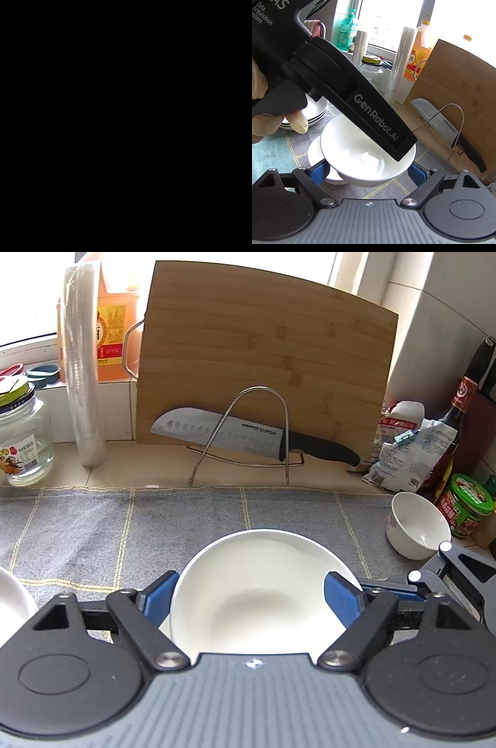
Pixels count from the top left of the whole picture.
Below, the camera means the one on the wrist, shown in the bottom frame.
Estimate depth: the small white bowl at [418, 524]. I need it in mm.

393

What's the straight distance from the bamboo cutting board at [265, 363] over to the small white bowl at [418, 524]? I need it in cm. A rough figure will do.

33

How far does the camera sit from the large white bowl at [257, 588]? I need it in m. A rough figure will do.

0.16

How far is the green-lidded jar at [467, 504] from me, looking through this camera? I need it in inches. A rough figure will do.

15

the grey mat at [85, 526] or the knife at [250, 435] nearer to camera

grey mat

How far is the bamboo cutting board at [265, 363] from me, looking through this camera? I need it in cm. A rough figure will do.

34

